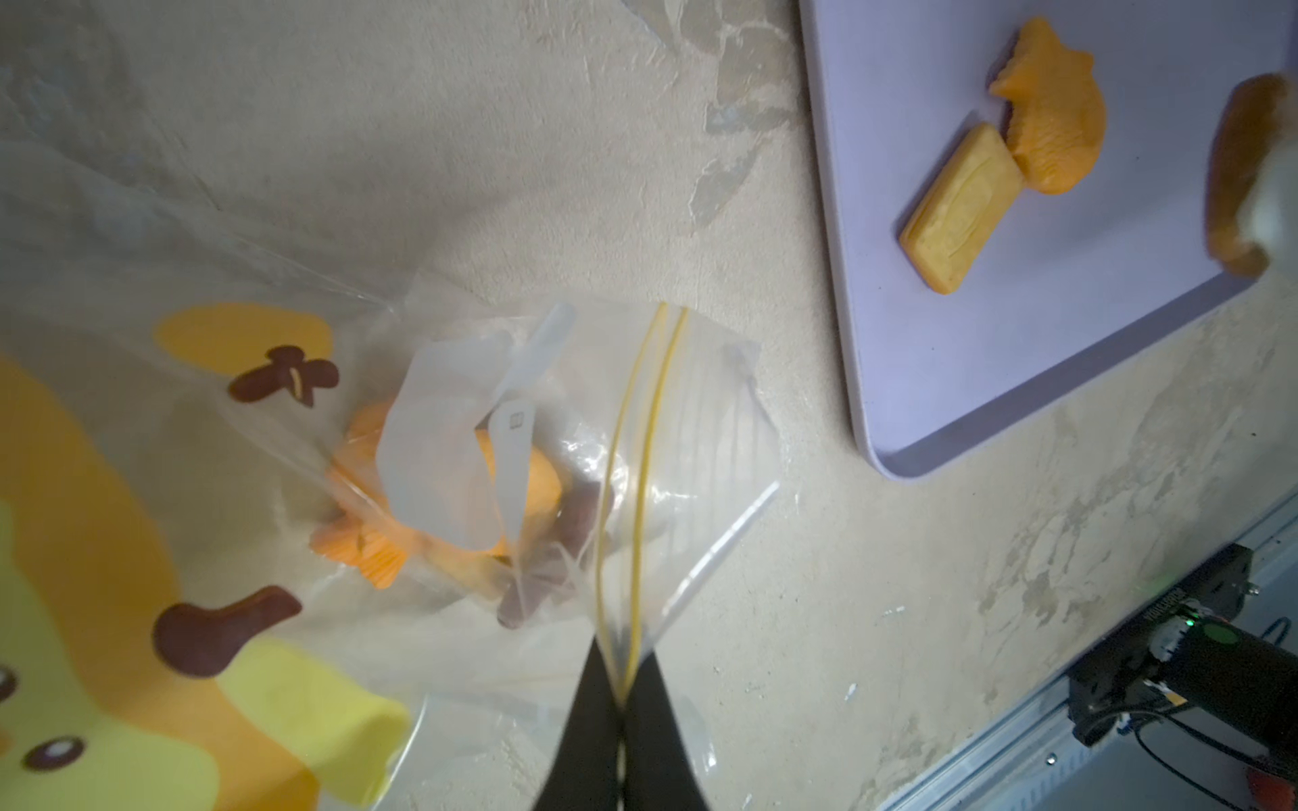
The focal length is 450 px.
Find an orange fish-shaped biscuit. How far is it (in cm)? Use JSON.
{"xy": [1052, 106], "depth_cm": 18.5}
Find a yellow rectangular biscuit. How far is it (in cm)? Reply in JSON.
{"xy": [958, 211], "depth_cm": 18.6}
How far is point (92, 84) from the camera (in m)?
0.106
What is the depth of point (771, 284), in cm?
17.5
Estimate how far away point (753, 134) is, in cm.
15.9
